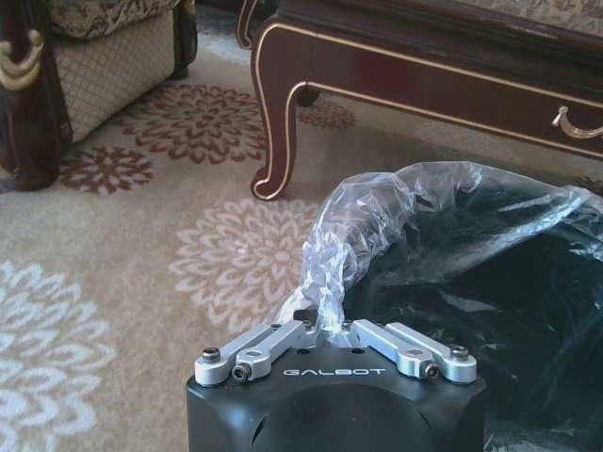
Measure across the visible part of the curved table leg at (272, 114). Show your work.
Physical span ≈ 39.7 cm
Edge pixels: (259, 198), (286, 28)
Apparent span = √((286 - 259)² + (198 - 28)²) = 172 px
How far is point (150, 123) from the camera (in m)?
1.142
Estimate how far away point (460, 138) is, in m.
1.560
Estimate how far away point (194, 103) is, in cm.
131.5
